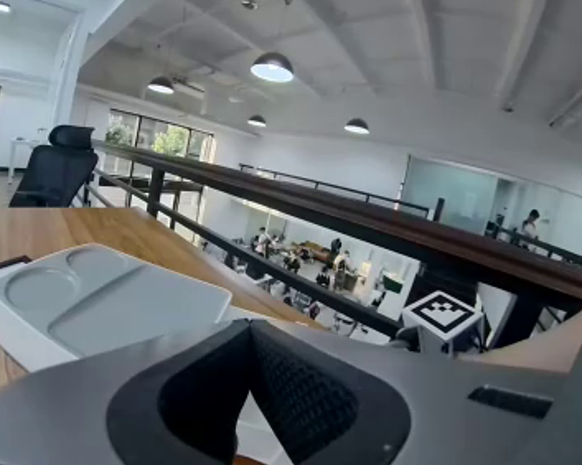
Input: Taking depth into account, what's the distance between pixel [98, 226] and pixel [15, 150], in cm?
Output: 509.5
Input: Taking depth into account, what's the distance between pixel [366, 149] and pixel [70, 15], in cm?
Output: 642.7
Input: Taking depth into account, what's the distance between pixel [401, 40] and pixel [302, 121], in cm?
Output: 343.9
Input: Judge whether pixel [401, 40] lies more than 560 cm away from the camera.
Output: No
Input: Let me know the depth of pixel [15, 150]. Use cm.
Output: 270.9
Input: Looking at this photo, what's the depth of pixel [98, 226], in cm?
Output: 57.3
